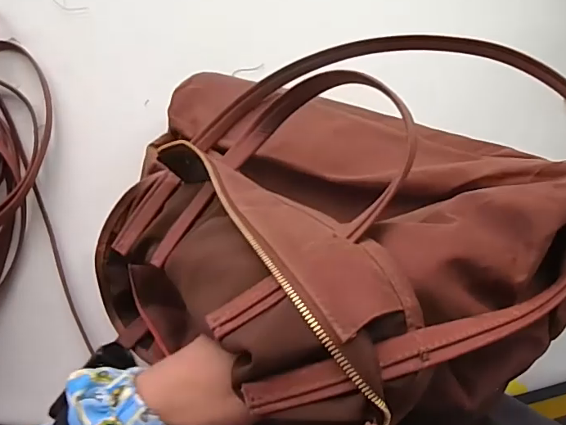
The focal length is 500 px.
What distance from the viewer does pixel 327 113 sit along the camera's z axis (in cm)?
40.9

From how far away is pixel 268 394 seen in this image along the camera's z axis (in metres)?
0.200

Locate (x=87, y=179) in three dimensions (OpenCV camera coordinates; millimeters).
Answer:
(-211, -33, 514)

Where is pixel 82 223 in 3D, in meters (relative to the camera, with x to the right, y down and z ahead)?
(-0.212, 0.015, 0.504)

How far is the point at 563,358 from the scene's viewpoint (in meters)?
0.436

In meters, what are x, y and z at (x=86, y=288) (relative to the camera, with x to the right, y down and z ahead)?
(-0.201, 0.081, 0.486)

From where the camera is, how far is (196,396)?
0.744 ft

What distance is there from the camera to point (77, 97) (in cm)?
53.3

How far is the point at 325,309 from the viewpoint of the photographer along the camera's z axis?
0.662ft

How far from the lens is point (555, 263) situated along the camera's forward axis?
23.9 cm

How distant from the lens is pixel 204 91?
1.493ft

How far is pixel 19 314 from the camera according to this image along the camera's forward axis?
48.7 cm
